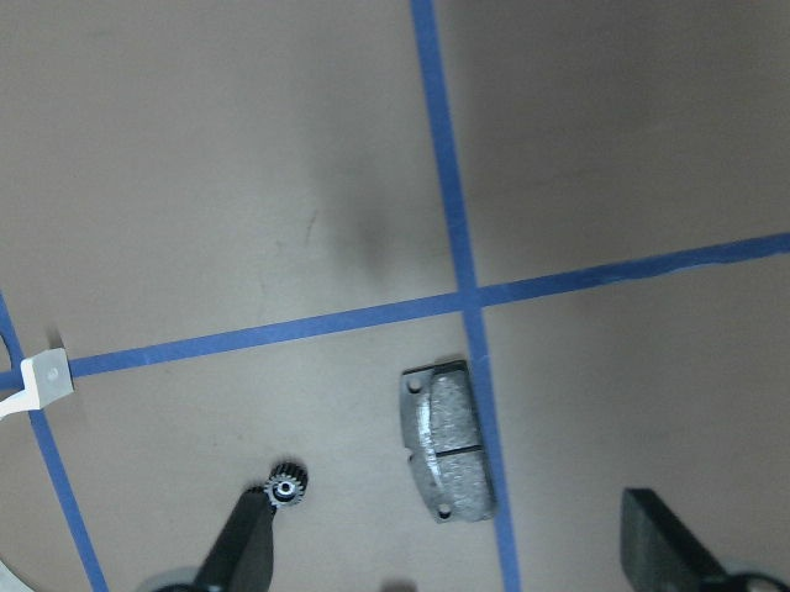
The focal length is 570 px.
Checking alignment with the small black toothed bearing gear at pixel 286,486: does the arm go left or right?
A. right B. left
B. left
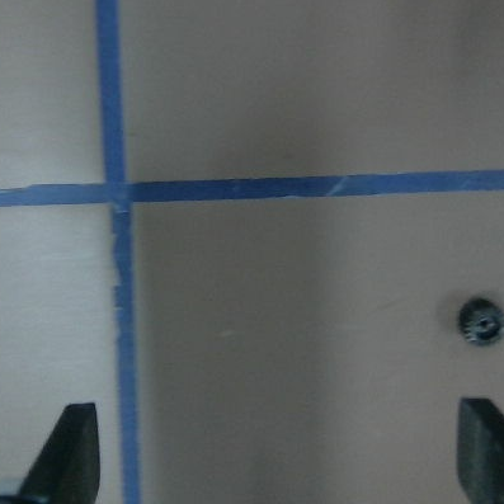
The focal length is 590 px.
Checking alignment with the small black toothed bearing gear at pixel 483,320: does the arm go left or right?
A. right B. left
A. right
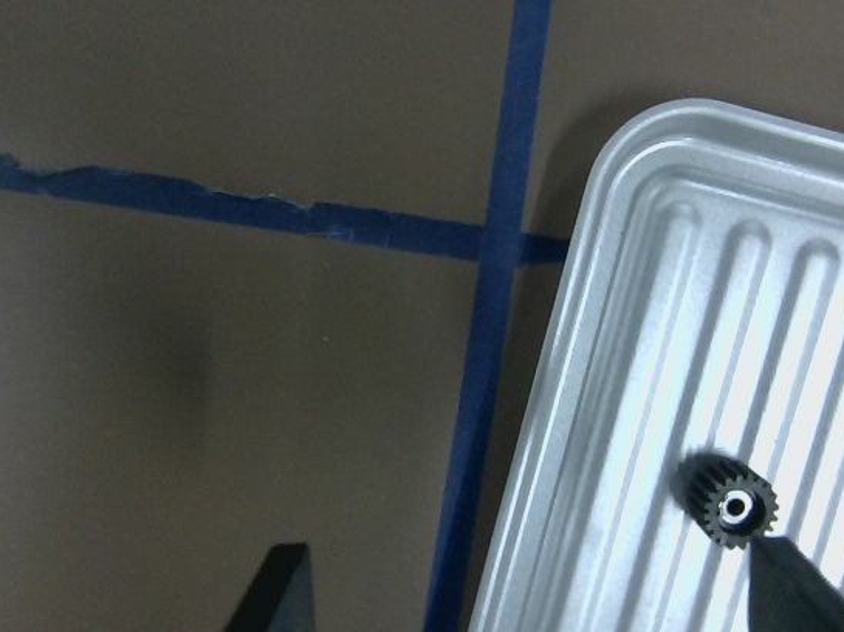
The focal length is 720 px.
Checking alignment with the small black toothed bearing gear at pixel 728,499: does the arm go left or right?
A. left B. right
B. right
